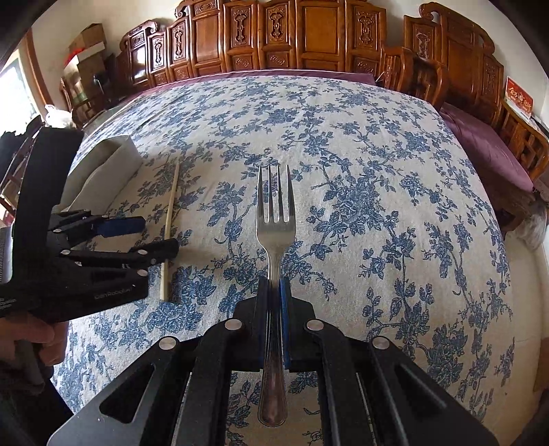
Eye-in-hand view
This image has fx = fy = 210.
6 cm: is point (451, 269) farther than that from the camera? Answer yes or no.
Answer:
yes
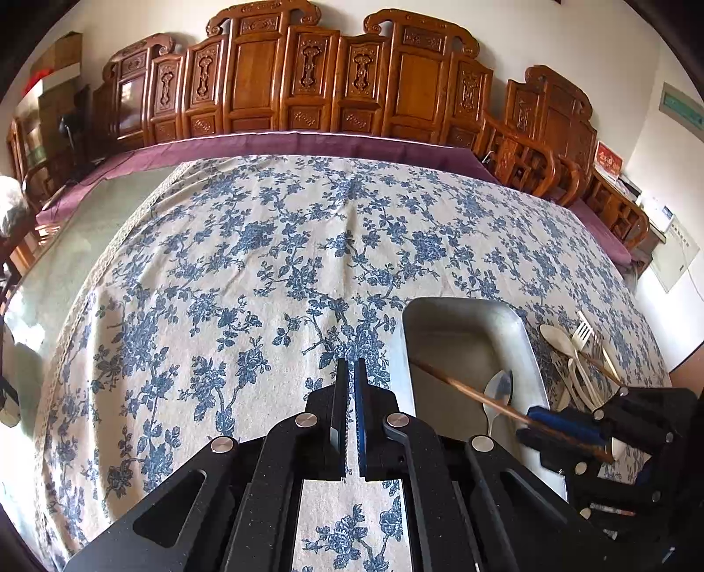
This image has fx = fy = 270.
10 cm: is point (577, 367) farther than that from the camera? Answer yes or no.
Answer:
yes
